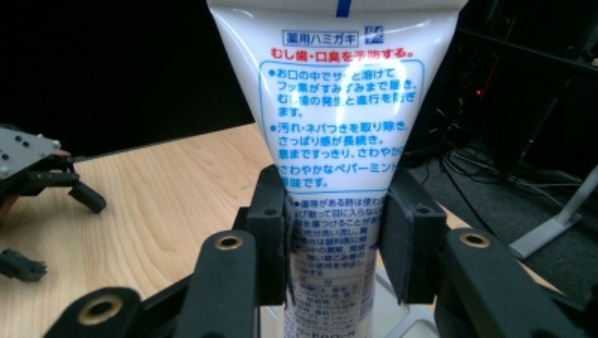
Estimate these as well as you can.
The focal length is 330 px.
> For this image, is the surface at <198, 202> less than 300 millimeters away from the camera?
no
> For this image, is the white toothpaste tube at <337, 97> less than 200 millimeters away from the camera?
yes
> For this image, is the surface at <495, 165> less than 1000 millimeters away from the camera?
no
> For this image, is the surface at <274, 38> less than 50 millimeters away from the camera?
no
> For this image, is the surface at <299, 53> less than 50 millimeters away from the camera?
no
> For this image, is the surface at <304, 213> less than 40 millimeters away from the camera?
no
